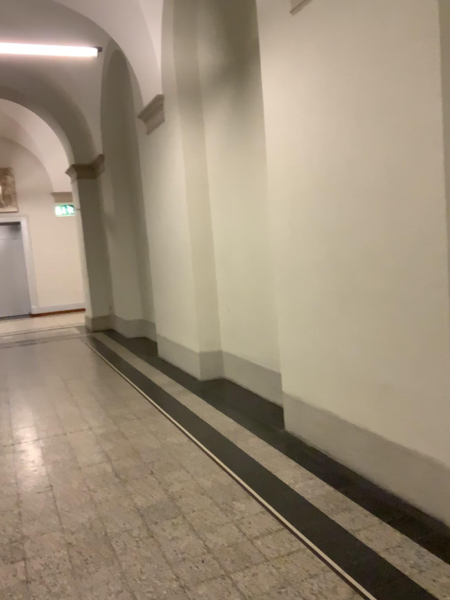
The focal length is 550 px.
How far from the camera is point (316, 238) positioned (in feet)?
11.2

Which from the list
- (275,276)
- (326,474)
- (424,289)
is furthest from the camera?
(275,276)

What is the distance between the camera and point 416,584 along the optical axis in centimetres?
218

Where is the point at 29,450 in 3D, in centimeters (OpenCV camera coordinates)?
(-144, 111, 405)

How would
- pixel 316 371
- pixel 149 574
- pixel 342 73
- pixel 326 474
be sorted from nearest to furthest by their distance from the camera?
pixel 149 574 → pixel 342 73 → pixel 326 474 → pixel 316 371

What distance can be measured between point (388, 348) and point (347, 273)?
51cm

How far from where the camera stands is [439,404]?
8.40ft

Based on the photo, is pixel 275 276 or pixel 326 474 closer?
pixel 326 474

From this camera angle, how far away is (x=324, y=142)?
127 inches

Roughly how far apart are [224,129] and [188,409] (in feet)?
8.19

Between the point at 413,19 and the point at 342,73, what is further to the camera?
the point at 342,73

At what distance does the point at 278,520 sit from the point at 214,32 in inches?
159

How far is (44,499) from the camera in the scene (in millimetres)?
3222

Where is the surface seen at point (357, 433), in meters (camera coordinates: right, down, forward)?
(0.79, 0.79, 3.23)

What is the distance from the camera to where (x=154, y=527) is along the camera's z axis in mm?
2795

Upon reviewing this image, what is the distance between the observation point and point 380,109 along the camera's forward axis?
8.98ft

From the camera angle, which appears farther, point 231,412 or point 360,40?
point 231,412

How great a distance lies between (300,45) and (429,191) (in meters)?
1.44

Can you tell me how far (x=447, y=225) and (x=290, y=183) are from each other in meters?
1.40

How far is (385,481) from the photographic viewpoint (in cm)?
301

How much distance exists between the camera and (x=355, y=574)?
7.49 feet

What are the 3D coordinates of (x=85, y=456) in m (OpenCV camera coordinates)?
(-0.98, 1.09, 3.85)

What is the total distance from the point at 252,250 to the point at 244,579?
3116 millimetres
